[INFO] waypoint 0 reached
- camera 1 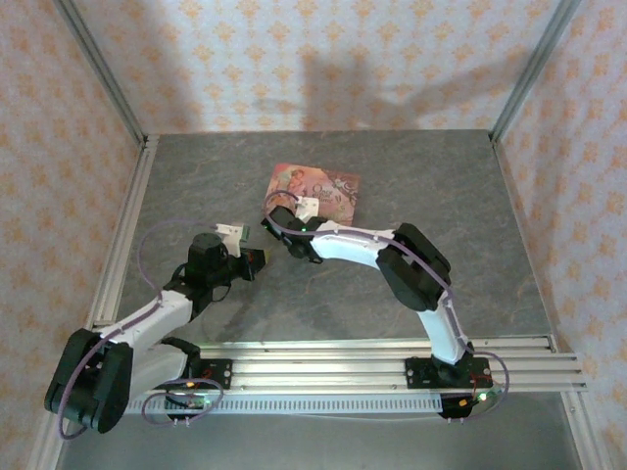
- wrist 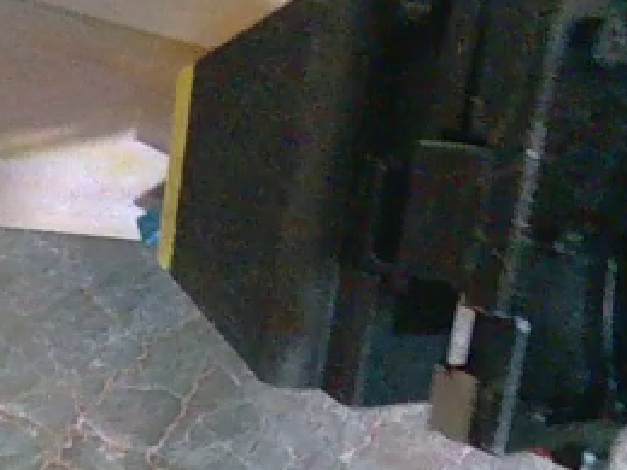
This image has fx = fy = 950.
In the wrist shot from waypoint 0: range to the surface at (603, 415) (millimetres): 129
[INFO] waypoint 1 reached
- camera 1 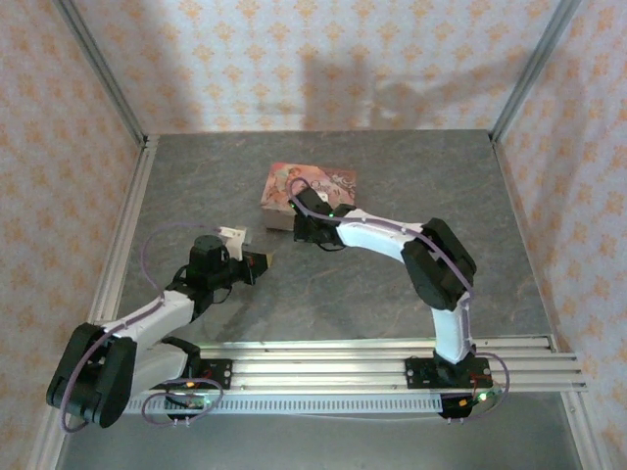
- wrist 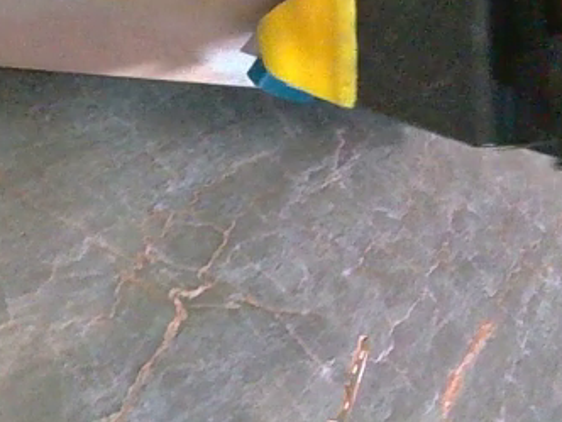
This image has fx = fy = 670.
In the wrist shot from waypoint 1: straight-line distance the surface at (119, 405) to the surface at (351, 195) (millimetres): 122
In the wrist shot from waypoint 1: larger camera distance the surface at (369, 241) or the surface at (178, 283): surface at (369, 241)
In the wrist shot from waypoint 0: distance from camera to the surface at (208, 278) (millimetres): 153
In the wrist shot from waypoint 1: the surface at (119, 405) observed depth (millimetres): 170
